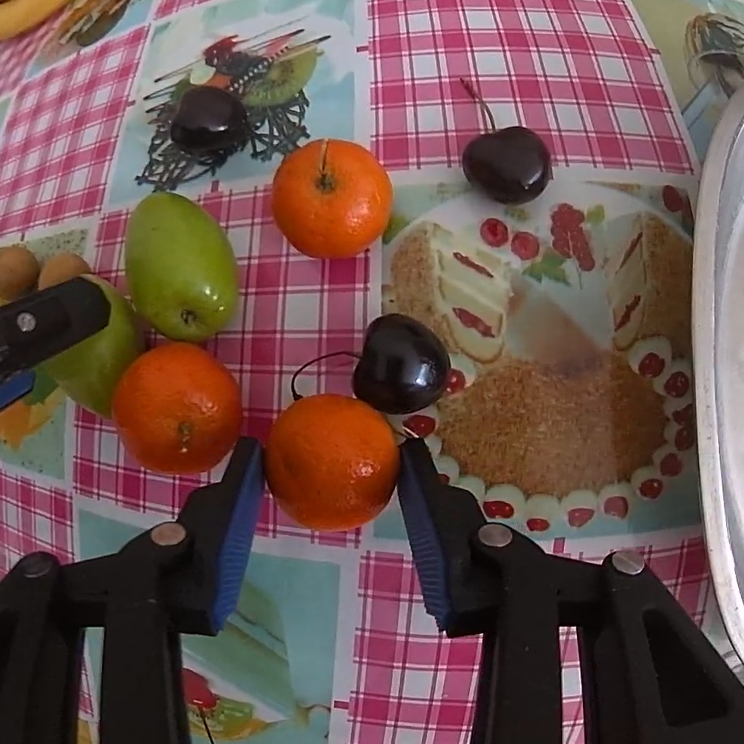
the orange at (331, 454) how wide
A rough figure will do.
3 centimeters
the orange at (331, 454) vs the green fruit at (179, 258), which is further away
the green fruit
